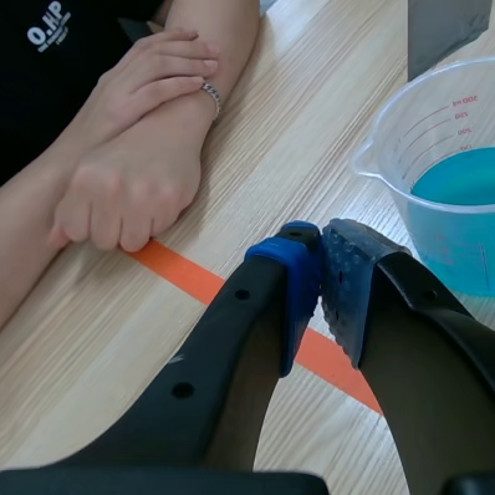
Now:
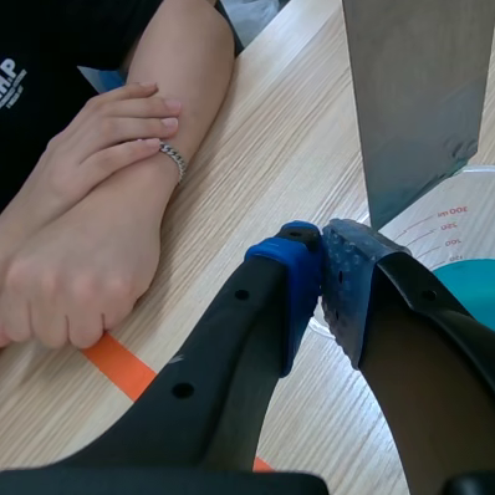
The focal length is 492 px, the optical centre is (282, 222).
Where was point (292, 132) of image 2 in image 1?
[317, 73]
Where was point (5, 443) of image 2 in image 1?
[65, 329]
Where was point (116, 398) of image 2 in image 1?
[164, 288]
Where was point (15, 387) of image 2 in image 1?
[70, 287]
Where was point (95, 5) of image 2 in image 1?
out of view
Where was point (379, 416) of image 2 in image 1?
hidden
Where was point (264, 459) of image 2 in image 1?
hidden
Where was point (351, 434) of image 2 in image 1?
hidden
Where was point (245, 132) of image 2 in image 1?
[273, 75]
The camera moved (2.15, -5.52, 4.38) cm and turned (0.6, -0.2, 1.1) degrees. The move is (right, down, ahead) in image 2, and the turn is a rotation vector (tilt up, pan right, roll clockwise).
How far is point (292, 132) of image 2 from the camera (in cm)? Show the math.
In image 1: (317, 73)
Lens distortion: small
Corrected for the turn = (317, 73) rotated by (-0.6, 0.2, -1.1) degrees = (316, 78)
Shift in y = 78 - 132 = -54 px
Pixels from centre = 78 - 222 = -144 px
Depth = (focal length * move down - pixels from centre * move ahead) / shift = (492 * (-5.52) - (-144) * 4.38) / (-54) = (-2715.84 - (-630.72)) / (-54) = -2085.12 / (-54) = 38.6 cm
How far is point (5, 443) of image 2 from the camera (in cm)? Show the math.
In image 1: (65, 329)
Lens distortion: small
Corrected for the turn = (65, 329) rotated by (-0.6, 0.2, -1.1) degrees = (69, 338)
Shift in y = 338 - 443 = -105 px
Pixels from centre = 338 - 222 = 116 px
Depth = (focal length * move down - pixels from centre * move ahead) / shift = (492 * (-5.52) - 116 * 4.38) / (-105) = (-2715.84 - 508.08) / (-105) = -3223.92 / (-105) = 30.7 cm
